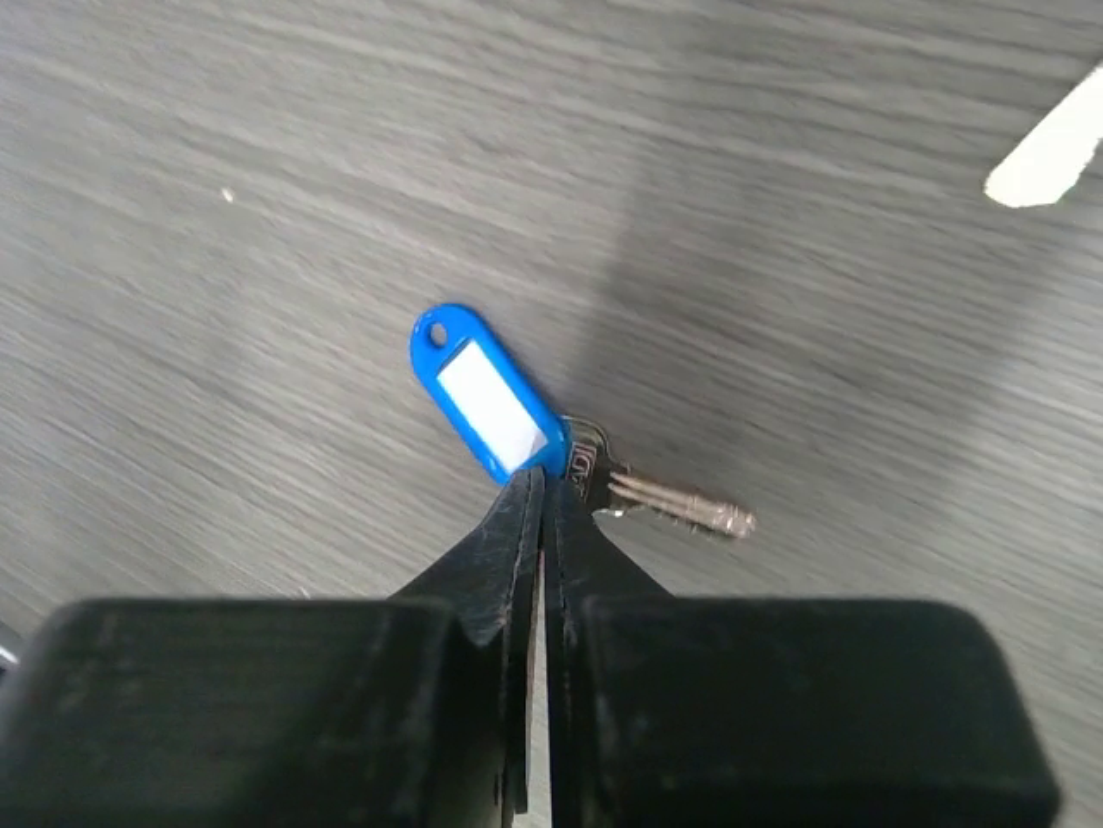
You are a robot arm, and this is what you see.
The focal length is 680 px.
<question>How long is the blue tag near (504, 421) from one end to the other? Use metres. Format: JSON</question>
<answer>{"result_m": 0.044}</answer>
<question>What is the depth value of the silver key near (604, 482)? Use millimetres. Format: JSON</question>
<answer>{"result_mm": 147}</answer>
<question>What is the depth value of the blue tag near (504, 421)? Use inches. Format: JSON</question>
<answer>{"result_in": 5.9}</answer>
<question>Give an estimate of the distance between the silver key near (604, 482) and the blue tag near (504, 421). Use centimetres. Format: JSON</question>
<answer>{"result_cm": 2.6}</answer>
